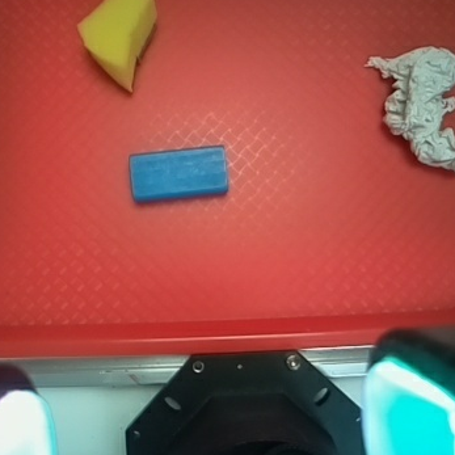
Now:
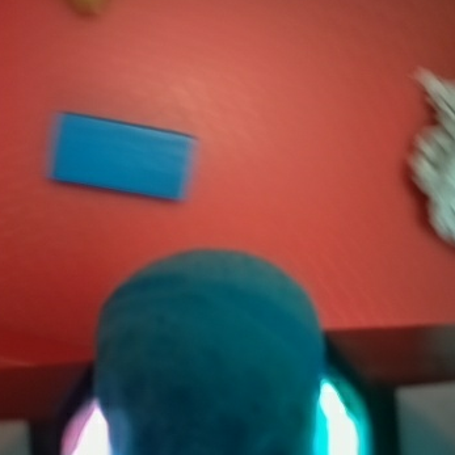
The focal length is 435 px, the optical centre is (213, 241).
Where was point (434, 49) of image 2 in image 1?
[371, 38]
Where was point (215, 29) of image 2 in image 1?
[215, 76]
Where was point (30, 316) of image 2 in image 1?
[143, 307]
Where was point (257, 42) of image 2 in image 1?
[246, 75]
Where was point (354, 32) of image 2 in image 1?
[310, 47]
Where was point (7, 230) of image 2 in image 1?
[113, 248]
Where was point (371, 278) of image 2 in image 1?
[387, 212]
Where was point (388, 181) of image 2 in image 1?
[372, 137]
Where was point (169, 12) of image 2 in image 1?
[182, 75]
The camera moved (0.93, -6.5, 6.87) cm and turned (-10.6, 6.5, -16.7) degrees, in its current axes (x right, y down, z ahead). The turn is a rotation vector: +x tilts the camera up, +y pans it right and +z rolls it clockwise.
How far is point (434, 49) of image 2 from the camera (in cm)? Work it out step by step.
Same point in image 1: (371, 38)
Lens distortion: too large to triangulate
Depth by eye ≈ 21.9 cm
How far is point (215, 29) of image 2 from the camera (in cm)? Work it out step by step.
Same point in image 1: (215, 76)
Lens distortion: small
Corrected for the turn = (215, 76) rotated by (10.6, -6.5, 16.7) degrees = (228, -22)
Shift in y = -22 - 29 = -51 px
Pixels from centre = -22 - 241 = -263 px
Depth = (focal length · move down - pixels from centre · move ahead) / shift = (435 · (-6.5) - (-263) · 6.87) / (-51) = (-2827.5 - (-1806.81)) / (-51) = -1020.69 / (-51) = 20.0 cm
